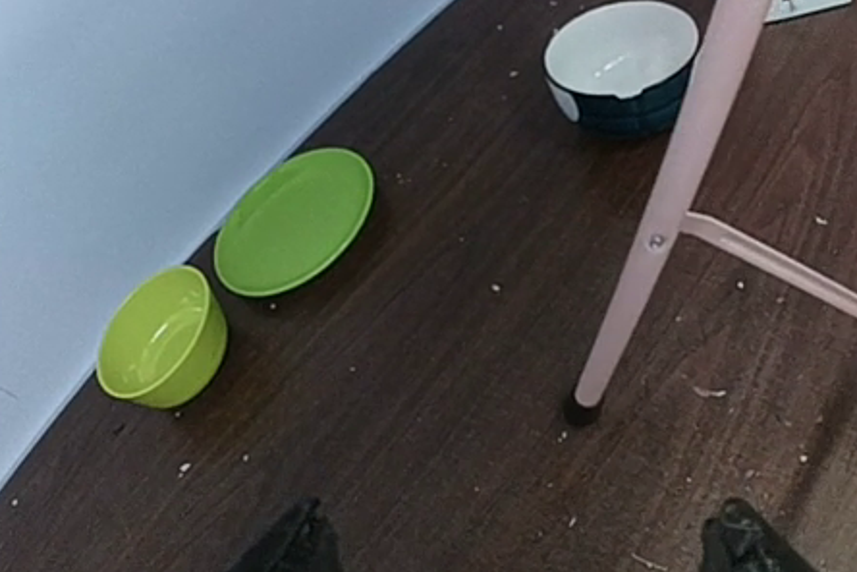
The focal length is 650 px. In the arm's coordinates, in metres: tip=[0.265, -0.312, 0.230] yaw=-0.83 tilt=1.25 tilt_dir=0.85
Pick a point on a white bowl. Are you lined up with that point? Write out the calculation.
White bowl: pixel (622, 64)
Where the gripper would land if lowered straight down: below the picture
Error right in the picture ≈ 0.024 m
Error up in the picture ≈ 0.394 m
Picture right, in the arm's axes = (cos(yaw), sin(yaw)) = (cos(-0.83), sin(-0.83)) = (0.675, -0.738)
Picture up, in the arm's axes = (-sin(yaw), cos(yaw)) = (0.738, 0.675)
Move = error right × picture right + error up × picture up = 0.024 × (0.675, -0.738) + 0.394 × (0.738, 0.675) = (0.307, 0.248) m
New position = tip + move = (0.265, -0.312) + (0.307, 0.248) = (0.572, -0.064) m
Length of the move = √(0.307² + 0.248²) = 0.395 m
Lined up (within 0.02 m)? 0.395 ≥ 0.02, so no
